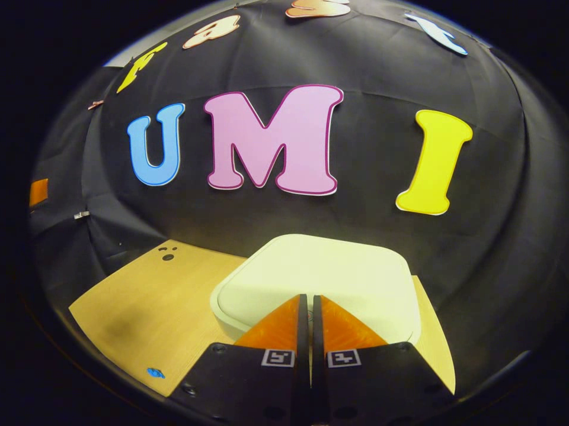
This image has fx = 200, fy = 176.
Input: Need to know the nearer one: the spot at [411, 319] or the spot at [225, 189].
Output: spot at [411, 319]
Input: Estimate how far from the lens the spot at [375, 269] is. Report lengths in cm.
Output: 21.0
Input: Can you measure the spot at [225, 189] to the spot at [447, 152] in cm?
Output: 59.4
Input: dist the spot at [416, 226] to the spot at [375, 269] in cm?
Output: 32.1
